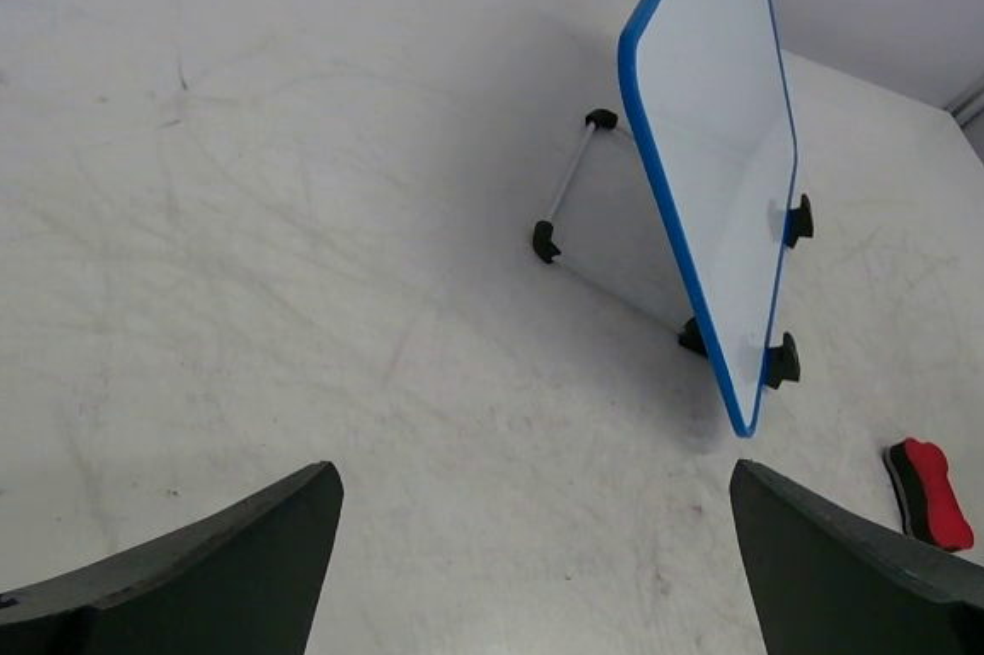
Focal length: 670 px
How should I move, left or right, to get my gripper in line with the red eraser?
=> right
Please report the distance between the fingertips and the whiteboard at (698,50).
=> approximately 23.9 cm
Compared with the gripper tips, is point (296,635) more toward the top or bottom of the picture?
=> bottom
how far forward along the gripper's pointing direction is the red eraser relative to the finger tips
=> approximately 11.8 cm
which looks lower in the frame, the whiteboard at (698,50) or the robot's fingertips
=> the robot's fingertips
